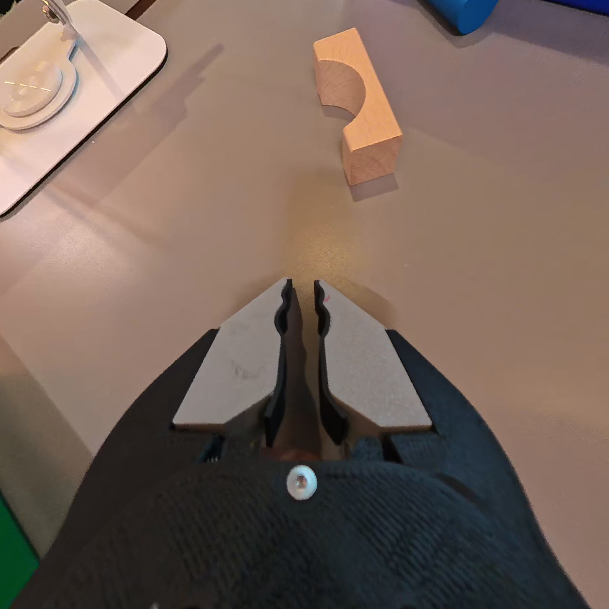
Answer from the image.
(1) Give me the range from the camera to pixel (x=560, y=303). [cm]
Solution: about 13.2 cm
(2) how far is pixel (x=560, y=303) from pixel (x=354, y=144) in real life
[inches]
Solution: about 5.4 in
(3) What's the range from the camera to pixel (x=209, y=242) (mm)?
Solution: about 176 mm
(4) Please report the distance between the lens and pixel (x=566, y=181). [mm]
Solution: about 147 mm
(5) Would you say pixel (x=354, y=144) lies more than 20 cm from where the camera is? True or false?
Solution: false
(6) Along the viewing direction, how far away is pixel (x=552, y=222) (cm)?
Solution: about 14.3 cm
